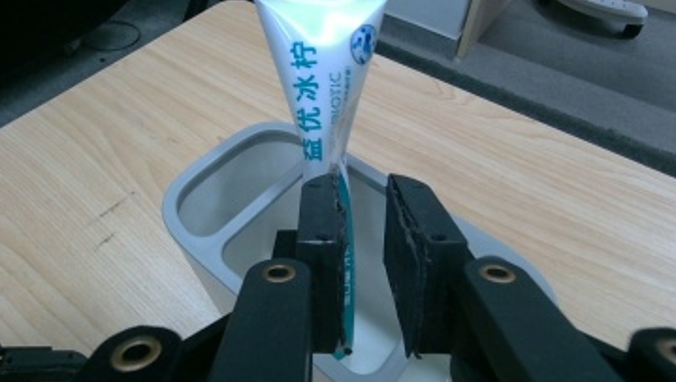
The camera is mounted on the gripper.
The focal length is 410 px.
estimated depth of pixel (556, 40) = 150.0cm
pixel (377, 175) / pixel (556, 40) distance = 162.9cm
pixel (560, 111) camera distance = 126.8cm
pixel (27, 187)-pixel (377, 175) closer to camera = pixel (377, 175)
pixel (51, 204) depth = 29.5cm
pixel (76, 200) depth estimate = 29.8cm
